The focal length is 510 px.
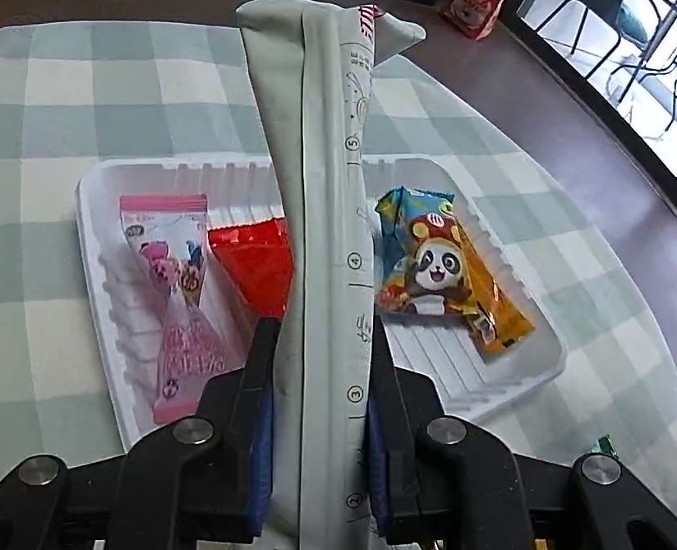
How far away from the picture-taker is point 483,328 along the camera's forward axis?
1.107 ft

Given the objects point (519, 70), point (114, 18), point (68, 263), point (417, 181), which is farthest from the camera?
point (519, 70)

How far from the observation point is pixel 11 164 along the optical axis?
0.273 m

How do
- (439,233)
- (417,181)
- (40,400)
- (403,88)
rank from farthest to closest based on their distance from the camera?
1. (403,88)
2. (417,181)
3. (439,233)
4. (40,400)

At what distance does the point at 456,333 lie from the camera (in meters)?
0.341

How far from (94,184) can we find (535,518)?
267mm

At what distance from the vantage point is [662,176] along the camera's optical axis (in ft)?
6.616

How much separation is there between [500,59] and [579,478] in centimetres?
237.3

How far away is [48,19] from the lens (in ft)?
3.552

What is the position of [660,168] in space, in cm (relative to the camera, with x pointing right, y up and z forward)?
(153.5, 45.0, 202.4)

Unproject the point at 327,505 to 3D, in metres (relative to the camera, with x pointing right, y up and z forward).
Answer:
(-0.002, -0.045, 0.091)

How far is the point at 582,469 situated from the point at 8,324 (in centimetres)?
25.8

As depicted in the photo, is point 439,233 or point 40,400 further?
point 439,233

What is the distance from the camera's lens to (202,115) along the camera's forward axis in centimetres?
36.9

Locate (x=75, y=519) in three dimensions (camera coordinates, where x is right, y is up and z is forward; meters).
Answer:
(-0.040, -0.040, 0.066)

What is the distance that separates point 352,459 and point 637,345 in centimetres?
43.4

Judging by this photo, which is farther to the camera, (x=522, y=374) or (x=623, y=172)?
(x=623, y=172)

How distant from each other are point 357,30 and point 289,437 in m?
0.094

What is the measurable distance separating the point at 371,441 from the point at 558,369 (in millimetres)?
270

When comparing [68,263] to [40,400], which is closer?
[40,400]

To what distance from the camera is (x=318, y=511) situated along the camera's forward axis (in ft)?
0.297

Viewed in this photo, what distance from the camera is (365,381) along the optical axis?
3.77 inches

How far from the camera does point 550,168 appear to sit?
1.657 meters
